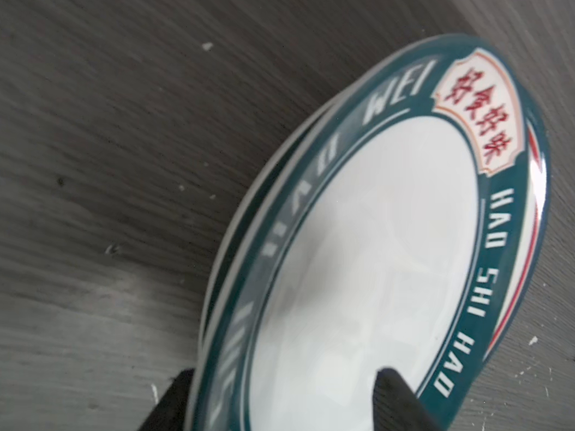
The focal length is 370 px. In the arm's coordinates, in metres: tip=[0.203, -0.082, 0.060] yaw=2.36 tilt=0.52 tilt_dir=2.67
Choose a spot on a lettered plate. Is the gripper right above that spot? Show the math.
Lettered plate: pixel (383, 262)
Spot straight below the gripper: (220, 294)
Error right in the image ≈ 0.062 m
Error up in the image ≈ 0.005 m
Image right, in the arm's axes = (cos(yaw), sin(yaw)) = (cos(2.36), sin(2.36)) = (-0.710, 0.704)
Image up, in the arm's axes = (-sin(yaw), cos(yaw)) = (-0.704, -0.710)
Move = error right × image right + error up × image up = 0.062 × (-0.710, 0.704) + 0.005 × (-0.704, -0.710) = (-0.048, 0.040) m
Target = tip + move = (0.203, -0.082) + (-0.048, 0.040) = (0.155, -0.042) m
Length of the move = √((-0.048)² + 0.040²) = 0.062 m
Lined up (within 0.02 m)? 0.062 ≥ 0.02, so no
